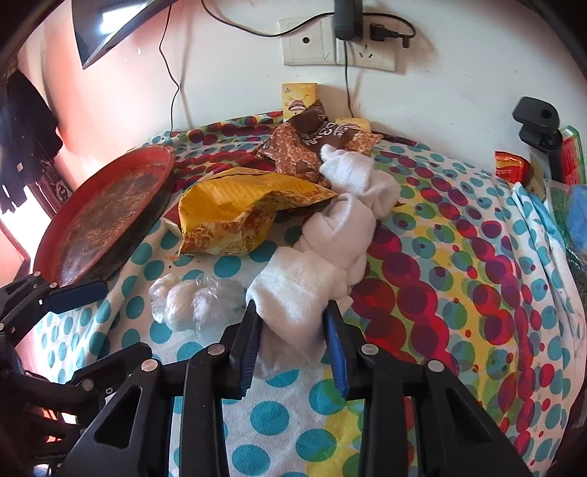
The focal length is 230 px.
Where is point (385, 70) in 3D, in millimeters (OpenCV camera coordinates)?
(129, -250, 221)

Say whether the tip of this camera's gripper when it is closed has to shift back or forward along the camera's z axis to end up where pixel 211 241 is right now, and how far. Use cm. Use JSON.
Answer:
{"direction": "back", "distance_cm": 2.0}

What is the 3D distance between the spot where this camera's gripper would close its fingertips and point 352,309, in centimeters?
4.8

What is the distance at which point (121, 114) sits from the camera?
17.58 inches

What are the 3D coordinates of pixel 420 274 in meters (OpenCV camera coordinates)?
(0.103, 0.020, 0.162)

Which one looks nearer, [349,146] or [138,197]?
[349,146]

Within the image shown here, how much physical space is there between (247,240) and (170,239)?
0.109 meters

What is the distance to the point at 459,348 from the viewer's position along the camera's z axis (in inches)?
4.71

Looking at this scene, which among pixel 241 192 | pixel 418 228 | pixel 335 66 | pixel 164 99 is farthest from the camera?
pixel 164 99

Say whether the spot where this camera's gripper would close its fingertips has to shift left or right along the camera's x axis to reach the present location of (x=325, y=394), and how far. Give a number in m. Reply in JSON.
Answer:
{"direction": "right", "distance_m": 0.019}

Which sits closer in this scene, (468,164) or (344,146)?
(344,146)

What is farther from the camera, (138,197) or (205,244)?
(138,197)

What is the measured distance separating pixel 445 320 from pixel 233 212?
0.552ft

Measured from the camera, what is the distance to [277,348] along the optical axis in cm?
10.5

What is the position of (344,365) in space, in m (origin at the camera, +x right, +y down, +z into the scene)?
(0.018, 0.041, 0.071)

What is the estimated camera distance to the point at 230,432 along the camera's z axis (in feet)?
0.344

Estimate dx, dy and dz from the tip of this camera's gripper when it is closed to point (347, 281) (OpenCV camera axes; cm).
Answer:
(3.3, -1.7, 0.9)

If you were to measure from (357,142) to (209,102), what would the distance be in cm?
34.3

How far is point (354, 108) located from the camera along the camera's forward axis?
0.290 metres

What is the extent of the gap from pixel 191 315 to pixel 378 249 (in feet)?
0.492

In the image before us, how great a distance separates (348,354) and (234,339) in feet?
0.146

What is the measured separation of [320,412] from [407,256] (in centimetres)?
13.9

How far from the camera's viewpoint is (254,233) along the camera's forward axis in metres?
0.167

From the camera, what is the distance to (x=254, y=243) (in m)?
0.171

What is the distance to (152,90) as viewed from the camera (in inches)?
14.27

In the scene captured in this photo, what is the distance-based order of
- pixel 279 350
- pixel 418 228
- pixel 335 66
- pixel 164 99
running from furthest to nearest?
1. pixel 164 99
2. pixel 335 66
3. pixel 418 228
4. pixel 279 350

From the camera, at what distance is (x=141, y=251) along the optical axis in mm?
182
